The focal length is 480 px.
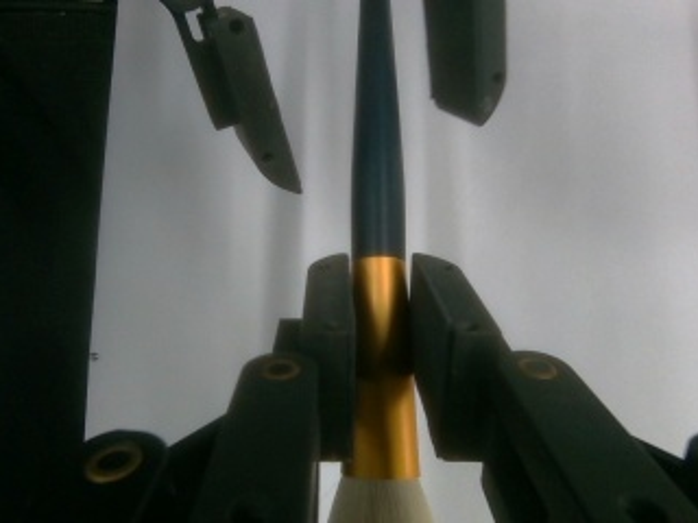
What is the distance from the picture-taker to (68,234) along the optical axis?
0.584 feet

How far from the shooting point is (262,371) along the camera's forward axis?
0.062 metres

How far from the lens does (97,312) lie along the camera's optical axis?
17.1 centimetres

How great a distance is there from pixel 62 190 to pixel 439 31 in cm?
15.7

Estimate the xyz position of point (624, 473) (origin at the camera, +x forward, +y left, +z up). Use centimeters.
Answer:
(4.8, -2.7, -2.1)

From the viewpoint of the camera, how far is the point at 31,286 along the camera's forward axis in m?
0.171

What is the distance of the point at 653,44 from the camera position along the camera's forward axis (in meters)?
0.213

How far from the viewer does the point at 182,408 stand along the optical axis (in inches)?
6.77

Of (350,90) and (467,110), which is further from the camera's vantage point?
(350,90)

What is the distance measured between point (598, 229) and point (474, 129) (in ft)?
0.220

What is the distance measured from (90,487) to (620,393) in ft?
0.667

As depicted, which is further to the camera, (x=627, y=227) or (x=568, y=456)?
(x=627, y=227)

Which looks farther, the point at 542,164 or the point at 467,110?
the point at 542,164

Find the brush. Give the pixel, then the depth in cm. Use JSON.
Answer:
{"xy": [376, 197], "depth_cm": 9.2}

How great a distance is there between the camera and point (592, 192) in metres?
0.202

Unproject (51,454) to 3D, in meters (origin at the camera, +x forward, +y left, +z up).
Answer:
(0.167, 0.108, -0.070)

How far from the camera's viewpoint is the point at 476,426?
0.070 meters

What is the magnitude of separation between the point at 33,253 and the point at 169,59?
9.0 cm
